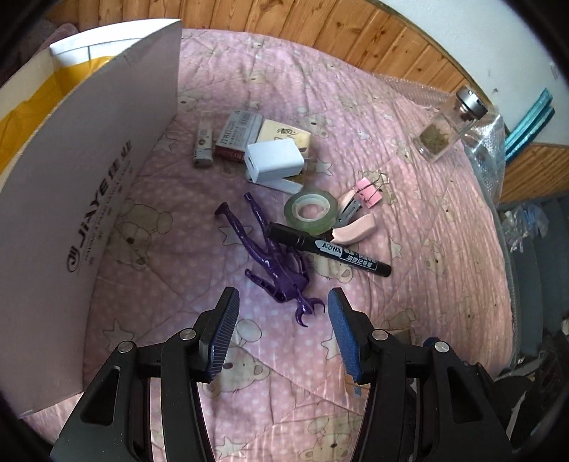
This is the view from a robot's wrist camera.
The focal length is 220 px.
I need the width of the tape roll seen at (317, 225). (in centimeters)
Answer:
roughly 4.7 centimeters
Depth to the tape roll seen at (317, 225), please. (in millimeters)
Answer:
roughly 184 millimeters
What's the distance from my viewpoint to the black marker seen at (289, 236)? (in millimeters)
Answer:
roughly 175 millimeters
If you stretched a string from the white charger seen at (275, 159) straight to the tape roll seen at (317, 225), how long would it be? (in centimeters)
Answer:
roughly 6.4 centimeters
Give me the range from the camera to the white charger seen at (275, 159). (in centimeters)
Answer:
roughly 17.0 centimeters
